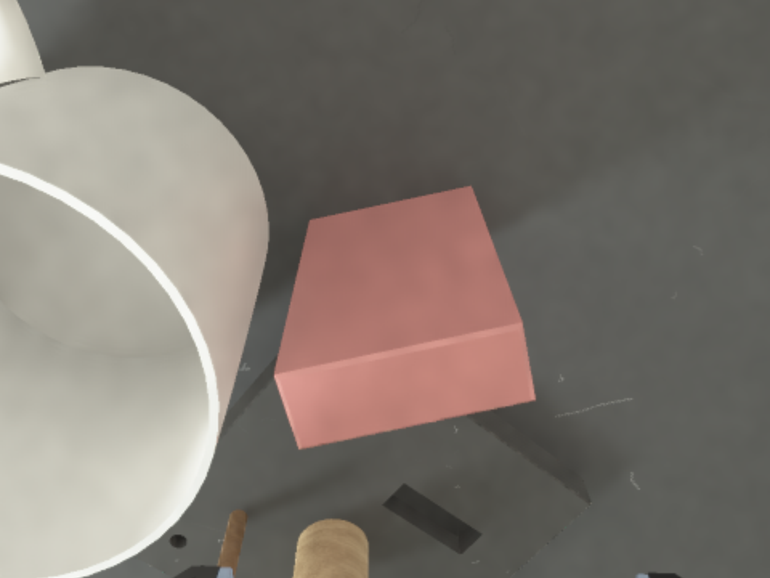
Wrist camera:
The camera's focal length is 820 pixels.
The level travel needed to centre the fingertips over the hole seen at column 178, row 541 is 0.084 m.
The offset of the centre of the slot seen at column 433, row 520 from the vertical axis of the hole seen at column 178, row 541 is 0.072 m.
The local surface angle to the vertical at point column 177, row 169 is 1°.
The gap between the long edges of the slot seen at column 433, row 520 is 0.010 m.
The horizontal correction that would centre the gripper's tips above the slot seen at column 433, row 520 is 0.047 m.
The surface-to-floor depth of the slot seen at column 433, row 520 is 0.008 m.
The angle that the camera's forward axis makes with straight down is 23°.
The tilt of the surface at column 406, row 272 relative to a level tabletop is 90°.
